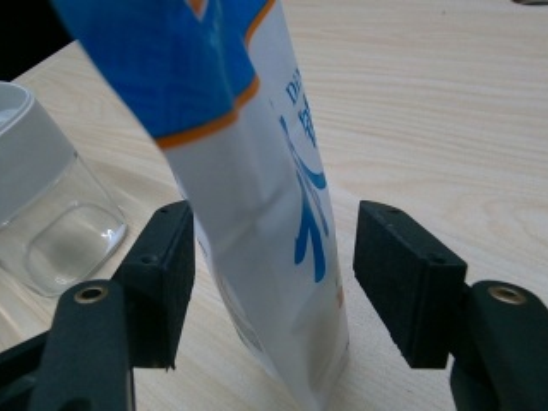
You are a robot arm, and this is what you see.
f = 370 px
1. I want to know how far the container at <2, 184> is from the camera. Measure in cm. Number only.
16.0
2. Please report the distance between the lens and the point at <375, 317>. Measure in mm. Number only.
177
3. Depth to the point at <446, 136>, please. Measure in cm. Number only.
24.8
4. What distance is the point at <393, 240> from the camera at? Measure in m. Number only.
0.085
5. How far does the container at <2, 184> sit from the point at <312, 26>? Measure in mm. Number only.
335
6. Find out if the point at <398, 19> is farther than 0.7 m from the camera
No
